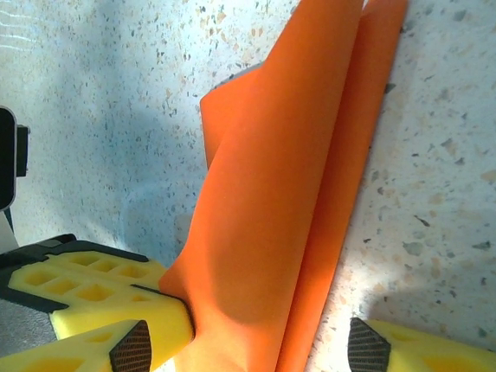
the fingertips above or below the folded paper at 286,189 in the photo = below
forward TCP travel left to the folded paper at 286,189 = 0.011 m
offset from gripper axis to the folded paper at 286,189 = 0.009 m right and 0.039 m up
